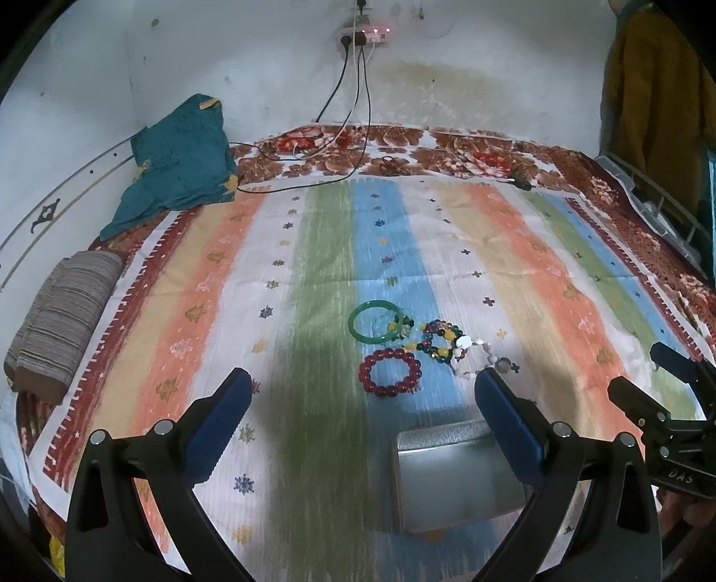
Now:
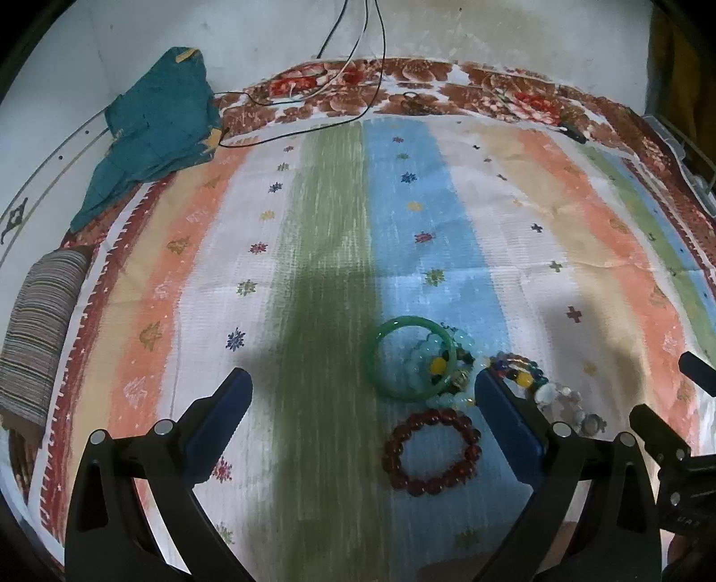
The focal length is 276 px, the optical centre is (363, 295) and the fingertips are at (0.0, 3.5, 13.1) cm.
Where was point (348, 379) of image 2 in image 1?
[338, 334]
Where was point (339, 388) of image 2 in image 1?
[333, 339]
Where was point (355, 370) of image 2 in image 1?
[343, 329]
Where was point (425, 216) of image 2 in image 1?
[389, 246]
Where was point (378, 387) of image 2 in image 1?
[356, 336]
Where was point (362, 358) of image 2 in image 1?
[347, 322]
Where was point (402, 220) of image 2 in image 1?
[374, 248]
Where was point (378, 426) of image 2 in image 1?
[356, 358]
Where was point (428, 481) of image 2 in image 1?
[387, 387]
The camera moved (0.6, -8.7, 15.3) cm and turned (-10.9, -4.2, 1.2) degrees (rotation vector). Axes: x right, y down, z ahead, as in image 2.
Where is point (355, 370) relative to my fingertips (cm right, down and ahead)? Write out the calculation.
Match in image 1: (343, 329)
Lens distortion: small
With the camera's turn undone = (343, 329) rotated by (10.9, 4.2, -1.2) degrees = (364, 276)
Parallax in y = 276 - 370 = -94 px
Pixels from centre = 276 - 295 = -19 px
Depth = (focal length × move down - pixels from centre × move ahead) / parallax = (276 × (-8.7) - (-19) × 15.3) / (-94) = (-2401.2 - (-290.7)) / (-94) = -2110.5 / (-94) = 22.5 cm
Right of the camera ≈ -0.6 cm
Down from the camera ≈ 6.3 cm
Offset = (right, down, depth) - fingertips = (-0.6, 6.3, 22.5) - (0.0, 3.5, 13.1) = (-0.6, 2.8, 9.4) cm
If I closed now, would that point be between the fingertips? no
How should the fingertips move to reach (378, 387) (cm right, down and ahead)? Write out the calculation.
Match in image 1: (356, 336)
Lens distortion: small
With the camera's turn undone = (356, 336) rotated by (10.9, 4.2, -1.2) degrees = (377, 283)
Parallax in y = 283 - 387 = -104 px
Pixels from centre = 283 - 295 = -12 px
Depth = (focal length × move down - pixels from centre × move ahead) / parallax = (276 × (-8.7) - (-12) × 15.3) / (-104) = (-2401.2 - (-183.6)) / (-104) = -2217.6 / (-104) = 21.3 cm
Right of the camera ≈ 1.3 cm
Down from the camera ≈ 7.4 cm
Offset = (right, down, depth) - fingertips = (1.3, 7.4, 21.3) - (0.0, 3.5, 13.1) = (1.3, 3.9, 8.2) cm
If I closed now, would that point be between the fingertips? no
